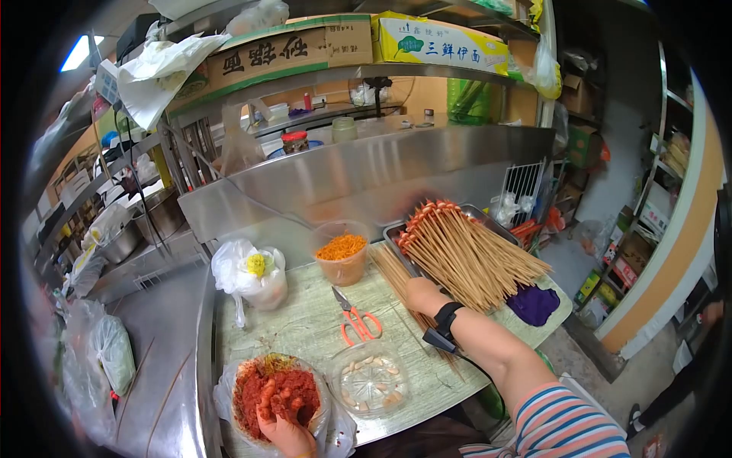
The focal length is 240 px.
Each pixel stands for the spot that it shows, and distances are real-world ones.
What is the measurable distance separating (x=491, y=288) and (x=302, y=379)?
47.2 cm

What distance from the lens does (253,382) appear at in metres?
0.372

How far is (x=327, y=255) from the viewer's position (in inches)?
23.88

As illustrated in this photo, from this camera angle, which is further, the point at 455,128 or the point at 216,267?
the point at 455,128

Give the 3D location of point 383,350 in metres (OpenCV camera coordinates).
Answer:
(0.014, 0.243, 0.490)

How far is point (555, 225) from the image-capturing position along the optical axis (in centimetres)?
164.0

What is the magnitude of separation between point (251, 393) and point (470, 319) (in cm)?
44.9

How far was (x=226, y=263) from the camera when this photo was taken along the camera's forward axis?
19.05 inches

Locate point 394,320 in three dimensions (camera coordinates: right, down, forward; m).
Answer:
(0.042, 0.191, 0.550)

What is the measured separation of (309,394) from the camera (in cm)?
37.3

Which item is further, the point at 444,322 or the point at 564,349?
the point at 564,349

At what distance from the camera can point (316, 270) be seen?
0.691m

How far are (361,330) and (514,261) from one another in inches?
17.89

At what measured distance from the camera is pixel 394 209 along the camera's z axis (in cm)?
78.8

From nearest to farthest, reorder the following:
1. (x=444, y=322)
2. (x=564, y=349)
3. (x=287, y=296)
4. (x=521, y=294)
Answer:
(x=444, y=322) → (x=521, y=294) → (x=287, y=296) → (x=564, y=349)

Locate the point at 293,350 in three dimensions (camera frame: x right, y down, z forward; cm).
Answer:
(-20.1, 25.9, 49.5)

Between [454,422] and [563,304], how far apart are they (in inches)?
17.53

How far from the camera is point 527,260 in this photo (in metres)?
0.580

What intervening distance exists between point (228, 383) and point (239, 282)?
249 mm

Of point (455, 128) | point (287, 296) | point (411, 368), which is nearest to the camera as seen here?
point (411, 368)

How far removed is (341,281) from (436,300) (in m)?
0.289

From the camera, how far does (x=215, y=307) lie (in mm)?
583

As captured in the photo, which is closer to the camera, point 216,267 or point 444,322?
point 444,322
